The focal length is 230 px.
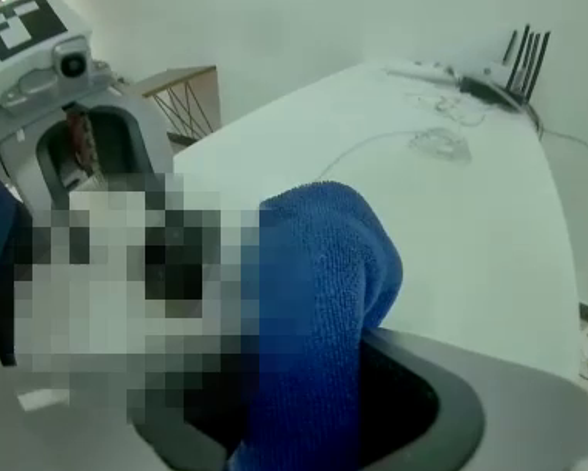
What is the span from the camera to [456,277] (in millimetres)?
190

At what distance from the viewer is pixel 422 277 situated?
0.647 feet

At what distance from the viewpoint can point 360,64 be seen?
72.1 cm

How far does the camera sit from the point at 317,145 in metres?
0.356

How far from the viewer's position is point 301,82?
3.173ft

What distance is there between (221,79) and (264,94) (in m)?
0.353

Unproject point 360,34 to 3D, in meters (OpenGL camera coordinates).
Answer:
(0.241, 0.753, -0.673)

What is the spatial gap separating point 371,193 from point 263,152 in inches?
7.44

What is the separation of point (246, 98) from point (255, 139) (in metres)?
1.072

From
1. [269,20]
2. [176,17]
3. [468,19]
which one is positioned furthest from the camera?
[176,17]

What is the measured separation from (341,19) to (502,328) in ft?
3.407

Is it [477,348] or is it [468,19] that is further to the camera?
[468,19]

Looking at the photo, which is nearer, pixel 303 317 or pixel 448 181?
pixel 303 317

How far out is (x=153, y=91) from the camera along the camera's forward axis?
0.999 meters

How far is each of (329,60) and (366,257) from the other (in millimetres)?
1041

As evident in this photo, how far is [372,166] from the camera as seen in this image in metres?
0.307

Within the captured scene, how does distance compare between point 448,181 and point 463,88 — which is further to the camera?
point 463,88

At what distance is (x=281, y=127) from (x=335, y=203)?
1.206ft

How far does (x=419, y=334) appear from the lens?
0.547ft

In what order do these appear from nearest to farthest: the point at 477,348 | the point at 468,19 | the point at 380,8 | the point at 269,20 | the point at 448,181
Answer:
the point at 477,348 < the point at 448,181 < the point at 468,19 < the point at 380,8 < the point at 269,20

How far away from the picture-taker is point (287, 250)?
93mm

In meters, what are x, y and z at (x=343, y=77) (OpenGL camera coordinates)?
(0.146, 0.478, -0.606)

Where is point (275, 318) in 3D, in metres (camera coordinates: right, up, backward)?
(-0.007, -0.031, -0.085)
